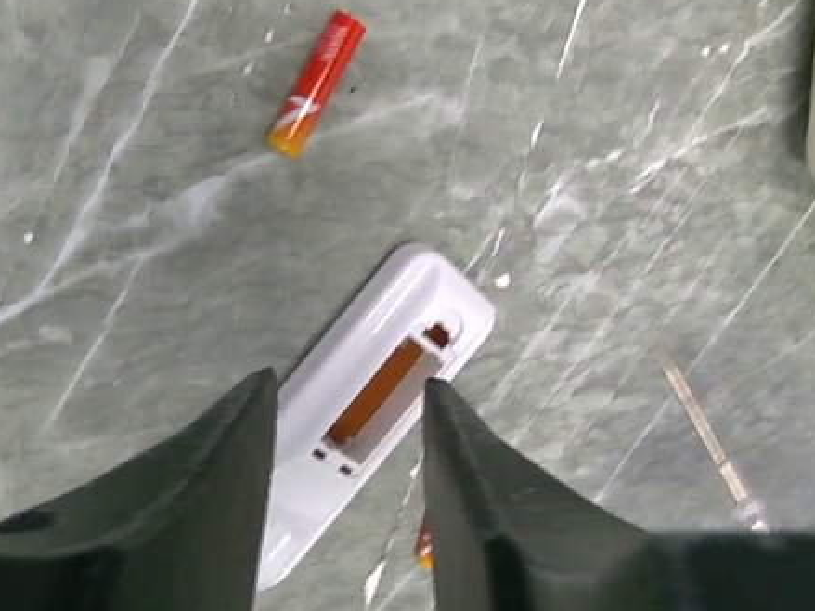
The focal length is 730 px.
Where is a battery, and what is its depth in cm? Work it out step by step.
Pixel: (309, 97)
Edges: (280, 150), (352, 16)
Size in the image = √((352 − 280)² + (150 − 16)²) = 152 px
True size ≈ 4.3 cm
Distance = focal length × true size ÷ size in the image = 730 × 4.3 ÷ 152 = 20.7 cm
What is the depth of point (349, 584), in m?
0.302
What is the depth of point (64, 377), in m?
0.211
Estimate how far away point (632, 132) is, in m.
0.280
